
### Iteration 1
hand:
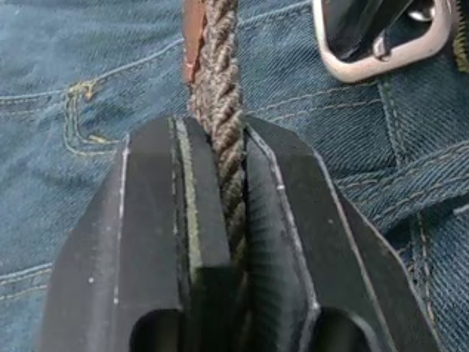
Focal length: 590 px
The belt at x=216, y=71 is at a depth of 9 cm.
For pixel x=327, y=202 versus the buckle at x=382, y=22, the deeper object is the buckle at x=382, y=22.
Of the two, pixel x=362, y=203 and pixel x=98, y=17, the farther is pixel x=98, y=17.
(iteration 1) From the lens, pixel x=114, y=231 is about 6 cm away.
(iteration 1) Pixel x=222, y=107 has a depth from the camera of 8 cm.

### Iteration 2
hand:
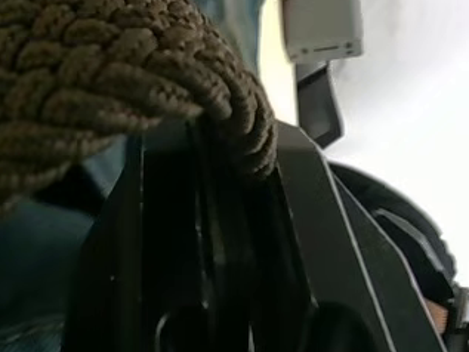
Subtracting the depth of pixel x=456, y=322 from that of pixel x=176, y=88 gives -29 cm.
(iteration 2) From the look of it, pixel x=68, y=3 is 6 cm from the camera.
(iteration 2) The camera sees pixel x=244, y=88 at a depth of 6 cm.
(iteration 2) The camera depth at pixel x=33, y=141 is 6 cm.
